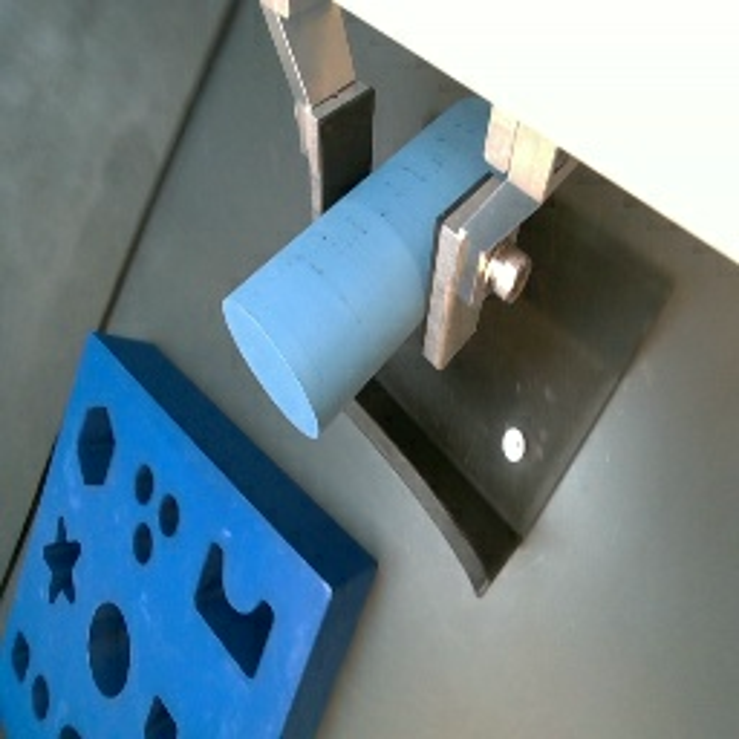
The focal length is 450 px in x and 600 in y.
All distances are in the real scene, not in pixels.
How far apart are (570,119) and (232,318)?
9.8 centimetres

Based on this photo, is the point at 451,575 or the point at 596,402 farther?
the point at 451,575

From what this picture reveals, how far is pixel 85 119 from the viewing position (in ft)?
1.093

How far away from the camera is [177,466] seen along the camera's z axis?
0.262 m

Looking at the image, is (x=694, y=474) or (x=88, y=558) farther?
(x=88, y=558)

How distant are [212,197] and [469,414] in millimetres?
228

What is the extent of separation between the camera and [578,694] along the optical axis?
201 millimetres

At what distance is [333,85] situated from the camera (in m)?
0.138

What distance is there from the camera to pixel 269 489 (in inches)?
10.17

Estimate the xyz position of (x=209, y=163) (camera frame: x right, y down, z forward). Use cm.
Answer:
(-11.5, -11.9, 34.0)

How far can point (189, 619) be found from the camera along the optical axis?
9.82 inches

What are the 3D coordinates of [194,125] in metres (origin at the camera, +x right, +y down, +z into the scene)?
(-0.129, -0.145, 0.350)

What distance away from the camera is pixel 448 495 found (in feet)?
0.619

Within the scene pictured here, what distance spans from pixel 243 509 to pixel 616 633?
181 mm

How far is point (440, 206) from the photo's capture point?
143mm

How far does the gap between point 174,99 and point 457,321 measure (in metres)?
0.306

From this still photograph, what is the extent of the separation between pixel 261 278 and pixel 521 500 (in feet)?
0.486

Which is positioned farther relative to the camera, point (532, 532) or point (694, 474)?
point (532, 532)

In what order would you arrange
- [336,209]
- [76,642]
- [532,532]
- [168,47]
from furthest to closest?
[168,47] → [76,642] → [532,532] → [336,209]

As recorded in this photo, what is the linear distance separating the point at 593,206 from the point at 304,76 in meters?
0.151

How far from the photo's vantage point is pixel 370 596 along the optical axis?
25.3 cm

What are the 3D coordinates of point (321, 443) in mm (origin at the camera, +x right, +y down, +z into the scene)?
(-24, 32, 275)

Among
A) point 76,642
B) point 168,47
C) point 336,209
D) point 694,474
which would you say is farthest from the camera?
point 168,47
